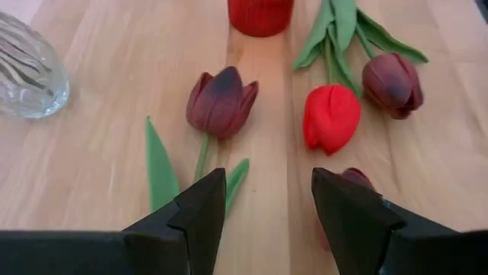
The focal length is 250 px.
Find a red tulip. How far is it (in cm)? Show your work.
Location: (331, 117)
Opposite edges: (327, 154), (335, 84)
Apparent size = √((335 − 327)² + (154 − 84)²) = 70 px
Physical size ≈ 4.6 cm
Depth = focal length × physical size / apparent size = 250 × 4.6 / 70 = 16.4 cm
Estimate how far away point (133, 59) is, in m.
0.21
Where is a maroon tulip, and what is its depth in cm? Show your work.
Location: (222, 101)
Opposite edges: (205, 132), (236, 69)
Apparent size = √((236 − 205)² + (132 − 69)²) = 70 px
Physical size ≈ 4.6 cm
Depth = focal length × physical size / apparent size = 250 × 4.6 / 70 = 16.4 cm
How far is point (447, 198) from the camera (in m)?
0.16
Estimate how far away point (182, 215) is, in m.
0.07
